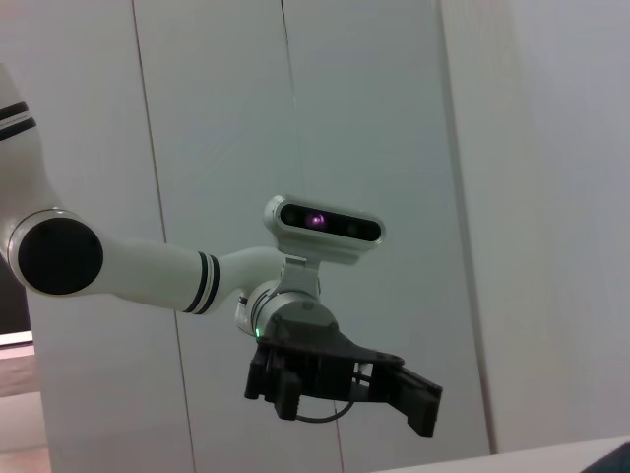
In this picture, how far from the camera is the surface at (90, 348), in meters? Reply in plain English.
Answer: From the lens, the surface at (90, 348) is about 1.525 meters away.
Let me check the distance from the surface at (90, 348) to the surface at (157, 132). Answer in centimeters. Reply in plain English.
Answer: As the crow flies, the surface at (90, 348) to the surface at (157, 132) is 57.3 centimeters.
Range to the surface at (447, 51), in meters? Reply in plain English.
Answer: The surface at (447, 51) is at a depth of 1.411 meters.
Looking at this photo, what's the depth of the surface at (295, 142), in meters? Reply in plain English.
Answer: Looking through the camera, the surface at (295, 142) is about 1.469 meters away.
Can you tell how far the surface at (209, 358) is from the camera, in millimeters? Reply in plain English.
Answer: In this image, the depth of the surface at (209, 358) is roughly 1507 millimeters.
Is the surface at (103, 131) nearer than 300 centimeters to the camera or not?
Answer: Yes.
